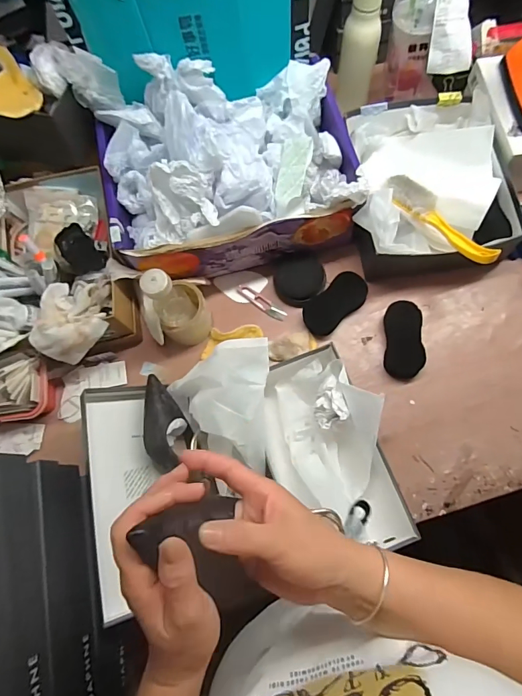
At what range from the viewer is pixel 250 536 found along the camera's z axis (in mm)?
276

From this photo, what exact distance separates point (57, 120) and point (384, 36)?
58.8 centimetres

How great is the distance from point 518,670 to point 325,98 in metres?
0.767

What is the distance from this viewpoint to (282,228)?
0.630m

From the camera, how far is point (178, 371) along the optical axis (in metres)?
0.714

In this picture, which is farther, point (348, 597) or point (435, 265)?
point (435, 265)

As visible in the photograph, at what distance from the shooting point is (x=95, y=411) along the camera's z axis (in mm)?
585

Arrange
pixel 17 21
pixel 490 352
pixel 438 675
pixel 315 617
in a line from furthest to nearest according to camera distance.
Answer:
1. pixel 17 21
2. pixel 490 352
3. pixel 315 617
4. pixel 438 675

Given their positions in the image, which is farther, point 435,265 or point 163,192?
point 435,265

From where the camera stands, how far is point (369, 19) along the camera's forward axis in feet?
2.160

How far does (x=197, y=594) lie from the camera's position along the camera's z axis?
10.43 inches

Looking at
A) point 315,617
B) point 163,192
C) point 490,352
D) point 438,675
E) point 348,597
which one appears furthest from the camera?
point 490,352

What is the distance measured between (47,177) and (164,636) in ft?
2.471

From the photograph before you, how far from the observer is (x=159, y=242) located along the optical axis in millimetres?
637

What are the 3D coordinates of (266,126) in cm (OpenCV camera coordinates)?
(1.2, -36.7, 65.9)

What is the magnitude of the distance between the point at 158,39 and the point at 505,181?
1.971 feet

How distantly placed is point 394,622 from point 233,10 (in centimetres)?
75.9

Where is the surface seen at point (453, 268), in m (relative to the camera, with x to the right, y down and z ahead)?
(0.362, -0.148, 0.717)

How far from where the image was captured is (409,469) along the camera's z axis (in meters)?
0.616

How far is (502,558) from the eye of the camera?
1.021 m

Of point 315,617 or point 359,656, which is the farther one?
point 315,617

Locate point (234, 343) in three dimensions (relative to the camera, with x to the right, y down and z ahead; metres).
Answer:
(-0.034, -0.006, 0.569)

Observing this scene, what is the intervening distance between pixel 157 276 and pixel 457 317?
0.499 meters
